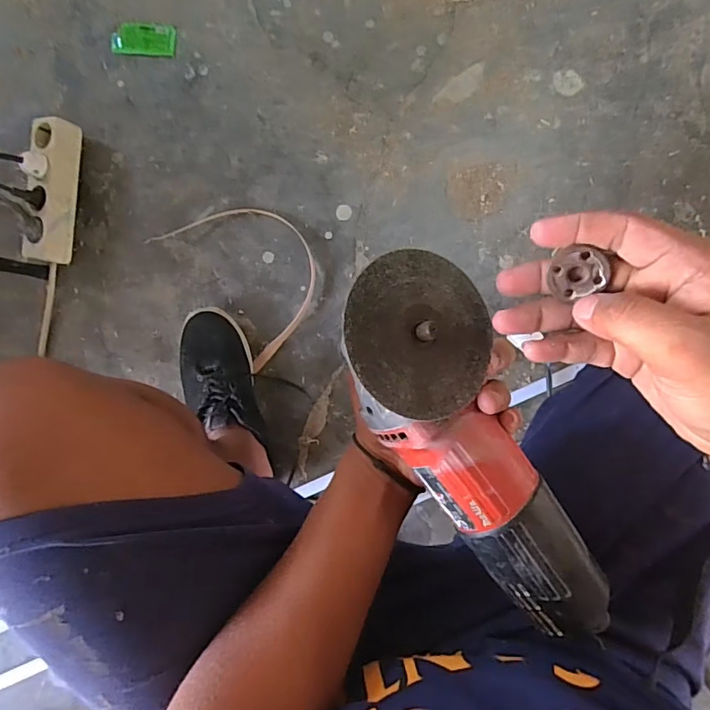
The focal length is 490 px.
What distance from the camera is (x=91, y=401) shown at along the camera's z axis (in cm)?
28.6

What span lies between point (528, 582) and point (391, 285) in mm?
198

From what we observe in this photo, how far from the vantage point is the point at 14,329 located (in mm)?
747

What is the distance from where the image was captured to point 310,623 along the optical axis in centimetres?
29.0

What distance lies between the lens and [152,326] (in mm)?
727

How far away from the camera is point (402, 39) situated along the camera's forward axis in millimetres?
681

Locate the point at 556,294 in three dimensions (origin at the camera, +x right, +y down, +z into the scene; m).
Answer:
(0.103, -0.031, 0.251)

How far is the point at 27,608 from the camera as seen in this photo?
0.257 m

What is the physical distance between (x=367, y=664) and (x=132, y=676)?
14.3 cm

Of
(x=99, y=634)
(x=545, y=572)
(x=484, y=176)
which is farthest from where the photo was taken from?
(x=484, y=176)

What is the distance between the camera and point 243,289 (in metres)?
0.714

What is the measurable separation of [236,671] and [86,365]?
1.918ft

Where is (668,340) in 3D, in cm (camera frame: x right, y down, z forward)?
(12.8, -0.6, 20.1)

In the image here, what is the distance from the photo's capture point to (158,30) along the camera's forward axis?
706mm

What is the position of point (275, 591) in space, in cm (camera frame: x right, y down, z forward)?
(-4.9, 14.5, 30.2)

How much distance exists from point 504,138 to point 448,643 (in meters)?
0.616

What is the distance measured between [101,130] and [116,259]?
7.30 inches

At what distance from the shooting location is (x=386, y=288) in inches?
10.17

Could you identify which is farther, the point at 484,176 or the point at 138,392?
the point at 484,176

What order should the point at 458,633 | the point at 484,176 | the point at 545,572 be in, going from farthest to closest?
the point at 484,176, the point at 458,633, the point at 545,572

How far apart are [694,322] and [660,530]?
0.773ft

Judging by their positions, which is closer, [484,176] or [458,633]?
[458,633]
